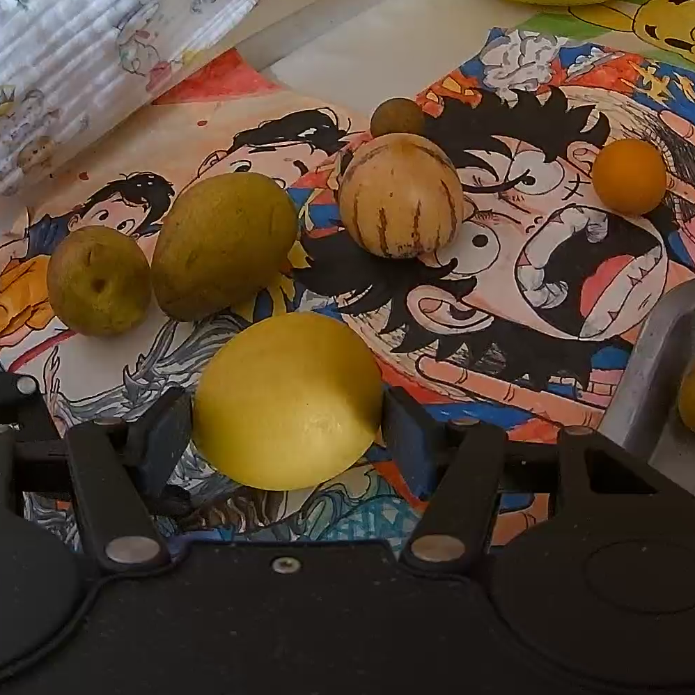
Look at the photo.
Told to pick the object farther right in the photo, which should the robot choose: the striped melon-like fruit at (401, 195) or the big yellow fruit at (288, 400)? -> the striped melon-like fruit
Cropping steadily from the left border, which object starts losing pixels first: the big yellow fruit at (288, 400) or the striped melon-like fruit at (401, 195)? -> the big yellow fruit
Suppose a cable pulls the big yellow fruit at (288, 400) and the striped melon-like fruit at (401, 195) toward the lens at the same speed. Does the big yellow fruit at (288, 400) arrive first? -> yes
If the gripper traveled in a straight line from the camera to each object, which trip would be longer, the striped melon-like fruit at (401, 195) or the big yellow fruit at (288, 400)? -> the striped melon-like fruit
